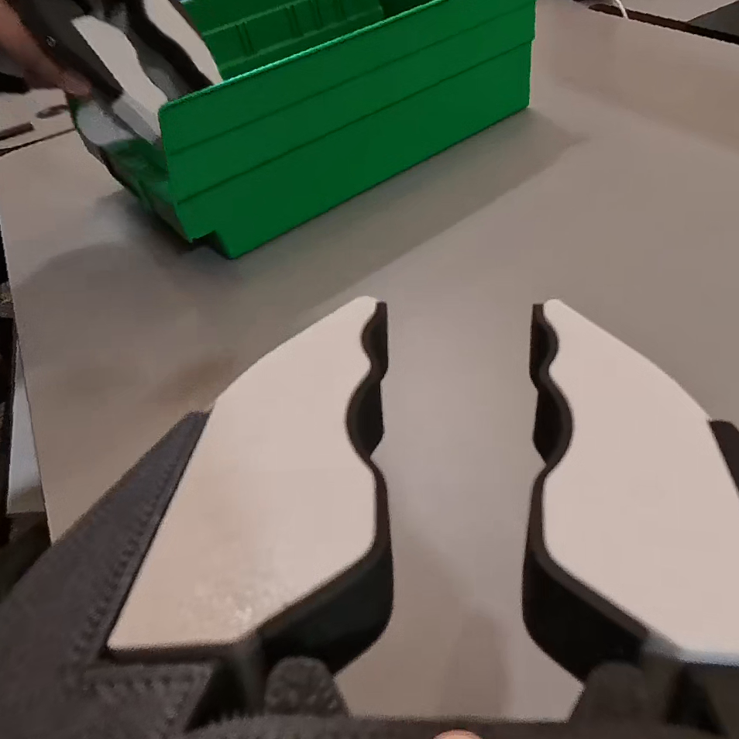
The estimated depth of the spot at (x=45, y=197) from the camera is 0.531 m.
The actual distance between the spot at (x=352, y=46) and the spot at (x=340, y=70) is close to 0.015 m.
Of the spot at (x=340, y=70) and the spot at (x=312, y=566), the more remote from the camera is the spot at (x=340, y=70).
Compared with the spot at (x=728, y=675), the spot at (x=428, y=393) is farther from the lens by 0.225 m.
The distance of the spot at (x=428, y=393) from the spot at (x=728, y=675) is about 0.226 m.
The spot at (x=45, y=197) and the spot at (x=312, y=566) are 0.541 m apart.
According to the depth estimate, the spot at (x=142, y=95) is 0.363 m from the camera.
